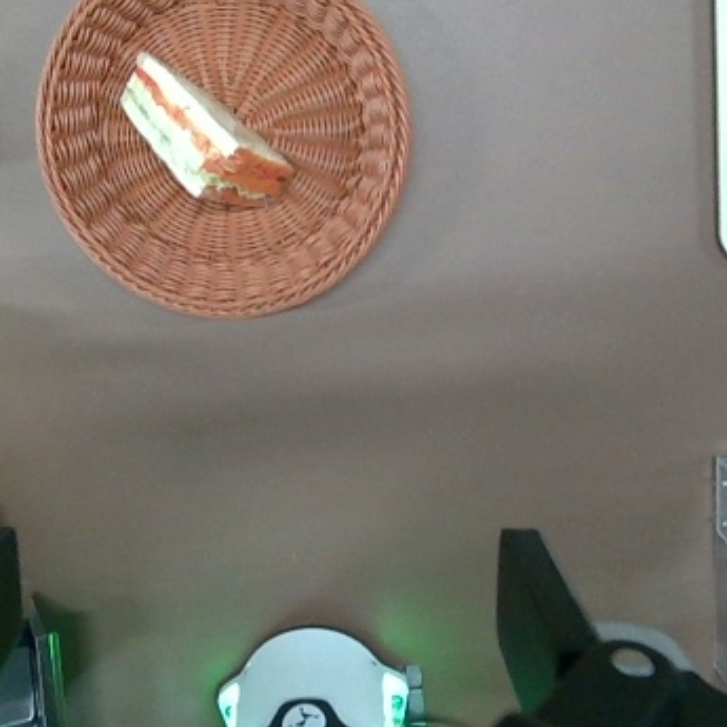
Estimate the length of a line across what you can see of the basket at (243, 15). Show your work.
Physical span ≈ 28.9 cm
Edge pixels: (38, 127), (407, 127)
Span in the image = 407 - 38 = 369 px
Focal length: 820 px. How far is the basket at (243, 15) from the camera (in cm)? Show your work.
Distance = focal length · physical span / span in the image = 820 · 28.9 / 369 = 64.2 cm
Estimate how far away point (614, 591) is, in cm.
78.0
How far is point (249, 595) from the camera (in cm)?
78.7
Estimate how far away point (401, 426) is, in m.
0.746
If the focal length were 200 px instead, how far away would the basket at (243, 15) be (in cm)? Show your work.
Distance = focal length · physical span / span in the image = 200 · 28.9 / 369 = 15.7 cm
